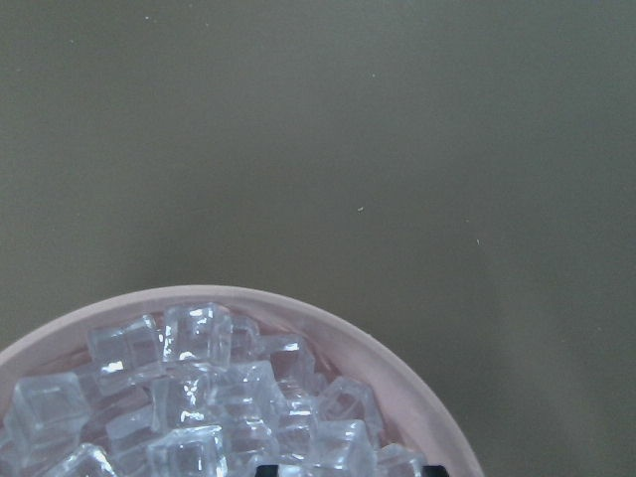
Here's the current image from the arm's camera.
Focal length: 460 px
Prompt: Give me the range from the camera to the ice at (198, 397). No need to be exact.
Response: about 18 centimeters

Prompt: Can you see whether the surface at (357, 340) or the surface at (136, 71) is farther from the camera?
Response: the surface at (136, 71)

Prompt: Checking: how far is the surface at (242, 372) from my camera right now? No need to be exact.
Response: about 18 centimeters

